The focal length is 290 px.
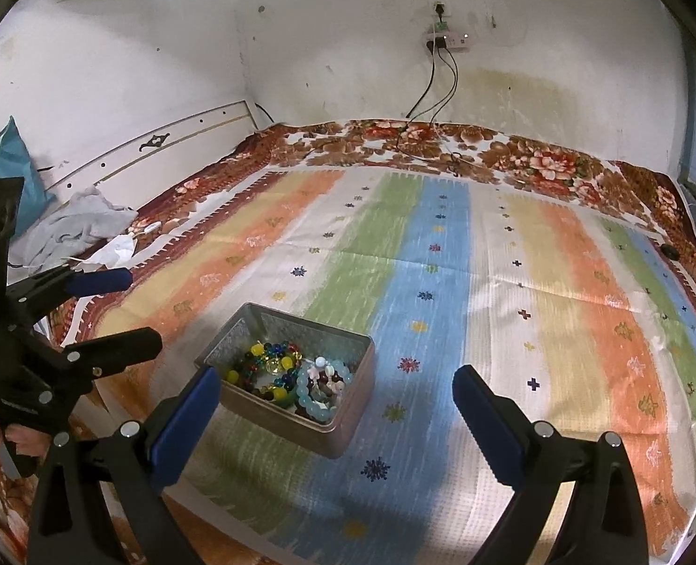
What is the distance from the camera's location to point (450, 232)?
0.492 metres

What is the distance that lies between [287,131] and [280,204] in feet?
2.332

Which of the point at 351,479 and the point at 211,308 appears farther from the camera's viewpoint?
the point at 211,308

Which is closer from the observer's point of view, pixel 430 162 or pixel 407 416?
pixel 407 416

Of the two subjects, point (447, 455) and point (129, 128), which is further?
point (129, 128)

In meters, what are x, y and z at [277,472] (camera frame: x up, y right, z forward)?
(-0.167, -0.060, 0.207)

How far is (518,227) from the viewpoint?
1.644ft

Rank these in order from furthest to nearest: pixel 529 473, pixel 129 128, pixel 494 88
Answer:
1. pixel 494 88
2. pixel 129 128
3. pixel 529 473

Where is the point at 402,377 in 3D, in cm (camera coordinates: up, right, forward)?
(-9.6, 5.6, 27.6)

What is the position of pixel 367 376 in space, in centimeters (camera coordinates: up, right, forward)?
(-7.9, 1.7, 23.2)

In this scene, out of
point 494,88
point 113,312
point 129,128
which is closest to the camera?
point 113,312

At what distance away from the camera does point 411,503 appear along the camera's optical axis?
0.578ft

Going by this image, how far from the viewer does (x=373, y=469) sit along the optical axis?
20.4cm

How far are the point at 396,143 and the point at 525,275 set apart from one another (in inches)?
29.42

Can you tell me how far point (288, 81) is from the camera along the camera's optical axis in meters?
1.101

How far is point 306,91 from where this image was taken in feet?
3.653

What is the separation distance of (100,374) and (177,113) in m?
1.226

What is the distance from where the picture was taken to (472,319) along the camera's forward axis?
1.087 ft

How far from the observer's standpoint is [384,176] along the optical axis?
73.3 centimetres

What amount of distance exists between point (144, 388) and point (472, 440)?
0.362 metres

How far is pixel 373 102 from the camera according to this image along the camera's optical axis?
1052mm

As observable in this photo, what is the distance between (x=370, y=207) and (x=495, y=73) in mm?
841

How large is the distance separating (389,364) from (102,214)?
0.843m
